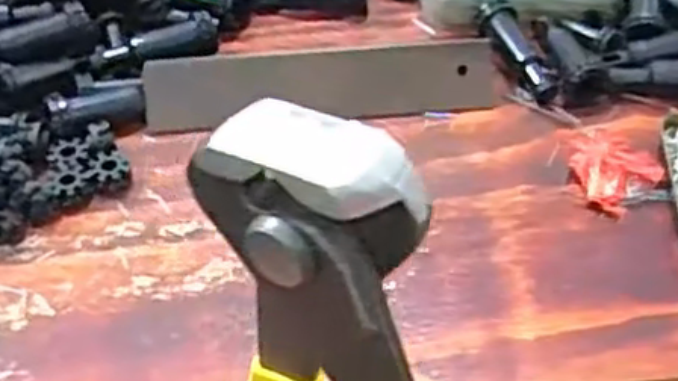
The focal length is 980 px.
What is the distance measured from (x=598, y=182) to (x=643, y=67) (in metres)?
0.080

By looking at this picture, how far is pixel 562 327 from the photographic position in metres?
0.413

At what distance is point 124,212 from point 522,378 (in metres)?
0.198

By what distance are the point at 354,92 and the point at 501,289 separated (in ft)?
0.452

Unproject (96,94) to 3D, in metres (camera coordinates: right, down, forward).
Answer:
(-0.120, -0.048, 0.497)

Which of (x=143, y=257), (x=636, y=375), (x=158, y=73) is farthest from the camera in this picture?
(x=158, y=73)

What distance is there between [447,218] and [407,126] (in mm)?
64

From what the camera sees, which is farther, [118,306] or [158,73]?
[158,73]

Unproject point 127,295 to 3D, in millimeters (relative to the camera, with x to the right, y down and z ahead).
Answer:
(-91, 46, 433)

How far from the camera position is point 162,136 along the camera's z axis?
0.492 m

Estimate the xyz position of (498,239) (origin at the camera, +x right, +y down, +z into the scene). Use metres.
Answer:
(0.073, 0.022, 0.444)

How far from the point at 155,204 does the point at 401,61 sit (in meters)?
0.144

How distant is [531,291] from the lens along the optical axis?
0.425m

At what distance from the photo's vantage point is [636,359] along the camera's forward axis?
0.403 metres

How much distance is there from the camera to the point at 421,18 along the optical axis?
556mm

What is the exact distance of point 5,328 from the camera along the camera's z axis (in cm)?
42.4

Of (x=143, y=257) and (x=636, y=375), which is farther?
(x=143, y=257)

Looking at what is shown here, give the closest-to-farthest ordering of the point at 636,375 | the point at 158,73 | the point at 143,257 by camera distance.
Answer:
the point at 636,375, the point at 143,257, the point at 158,73

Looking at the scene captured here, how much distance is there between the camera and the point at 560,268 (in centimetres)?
43.5

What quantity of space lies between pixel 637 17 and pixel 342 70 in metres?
0.168

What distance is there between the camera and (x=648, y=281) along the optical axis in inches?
16.88

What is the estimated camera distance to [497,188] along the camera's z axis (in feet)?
1.524

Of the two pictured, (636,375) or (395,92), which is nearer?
(636,375)
